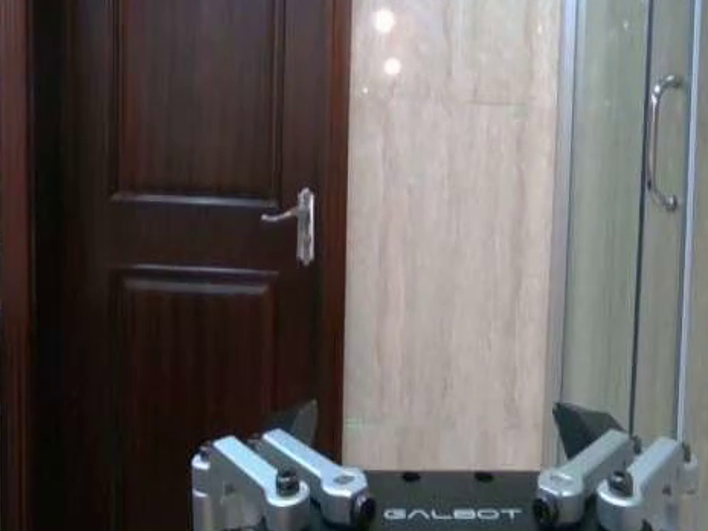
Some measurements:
### Distance of the surface at (x=247, y=226) from the lens in m? No need to be exact.
roughly 1.3 m

### Give me the range from the camera to the surface at (x=562, y=115). [m] No need to be exact.
roughly 1.1 m

### what is distance of the surface at (x=399, y=267) to the camera
[m] No need to be exact.
roughly 1.2 m

### From the camera, how far is the surface at (x=48, y=32) in m? No need to be exact.
roughly 1.3 m

### The surface at (x=196, y=327): how much farther than the surface at (x=605, y=493) in m? No need to be exact.
roughly 1.2 m

